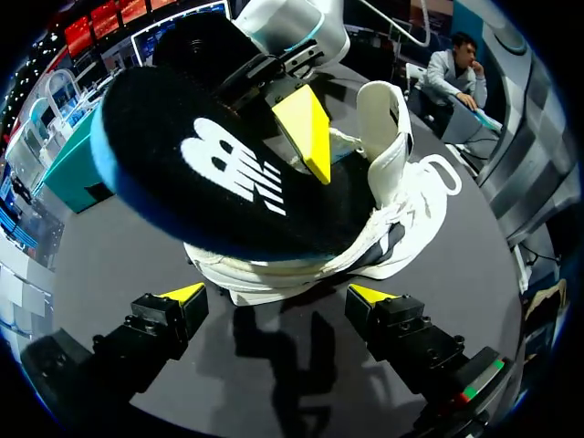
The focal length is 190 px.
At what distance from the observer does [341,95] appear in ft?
1.338

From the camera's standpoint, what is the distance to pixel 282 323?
17.0 cm

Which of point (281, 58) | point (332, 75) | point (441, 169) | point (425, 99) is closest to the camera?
point (281, 58)

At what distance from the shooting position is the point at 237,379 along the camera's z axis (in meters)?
0.138

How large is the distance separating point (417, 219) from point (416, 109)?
1455 millimetres

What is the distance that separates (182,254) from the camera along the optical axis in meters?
0.210

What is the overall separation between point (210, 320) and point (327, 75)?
70.5cm

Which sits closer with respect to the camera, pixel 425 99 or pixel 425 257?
pixel 425 257

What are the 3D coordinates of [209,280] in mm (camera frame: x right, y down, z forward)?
(-84, 68, 193)

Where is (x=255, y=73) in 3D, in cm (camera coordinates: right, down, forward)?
(-2.0, -9.3, 9.7)

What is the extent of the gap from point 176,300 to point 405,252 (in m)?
0.183

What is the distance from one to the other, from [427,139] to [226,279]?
1.499 feet

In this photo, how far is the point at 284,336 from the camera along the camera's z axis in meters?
0.163

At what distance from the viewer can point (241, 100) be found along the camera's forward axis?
0.370 feet

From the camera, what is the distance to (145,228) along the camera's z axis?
231mm

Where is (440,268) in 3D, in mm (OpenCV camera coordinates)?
(196, 64, 181)

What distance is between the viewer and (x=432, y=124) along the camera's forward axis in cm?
102.7

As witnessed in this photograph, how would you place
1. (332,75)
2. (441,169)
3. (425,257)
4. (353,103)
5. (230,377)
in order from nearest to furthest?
(230,377), (425,257), (441,169), (353,103), (332,75)

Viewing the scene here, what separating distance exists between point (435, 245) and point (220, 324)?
0.912 feet

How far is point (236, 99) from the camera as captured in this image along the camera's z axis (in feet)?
0.364

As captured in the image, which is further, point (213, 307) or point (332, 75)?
point (332, 75)

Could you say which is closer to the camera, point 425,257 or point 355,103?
point 425,257

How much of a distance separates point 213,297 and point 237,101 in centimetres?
18.4
